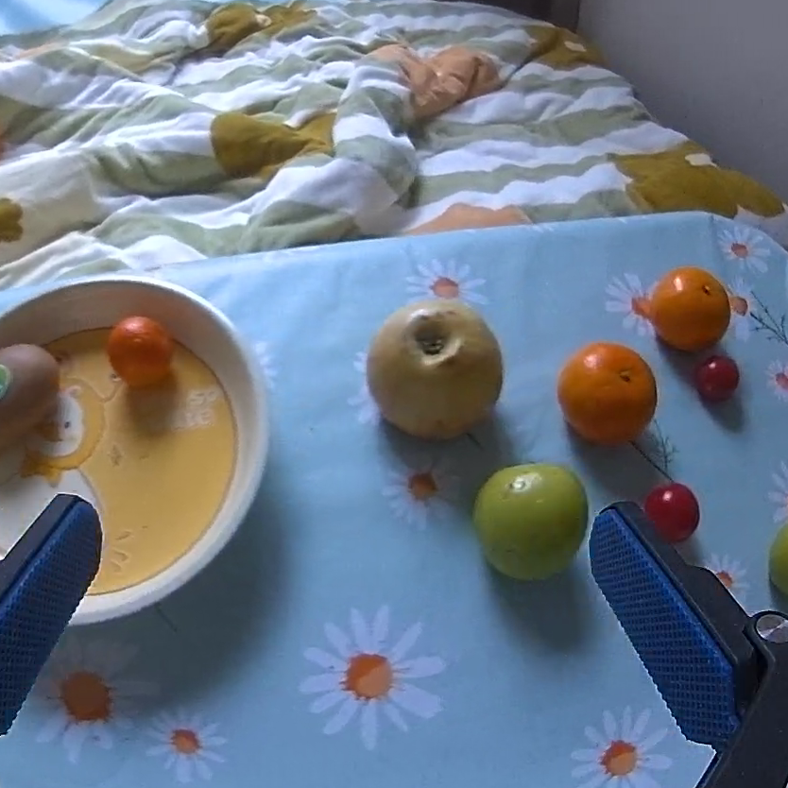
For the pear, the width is 6.8 cm.
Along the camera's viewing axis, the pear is 27.1 cm out.
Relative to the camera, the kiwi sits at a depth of 26.6 cm.
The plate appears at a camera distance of 28.1 cm.
